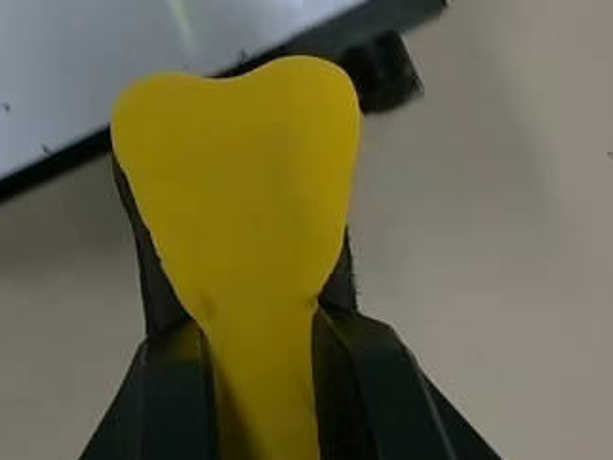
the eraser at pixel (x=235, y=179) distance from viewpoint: 0.098 metres
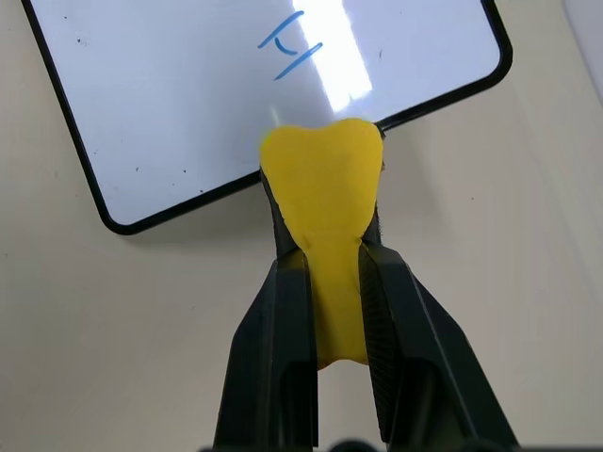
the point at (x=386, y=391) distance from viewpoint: 0.069 metres
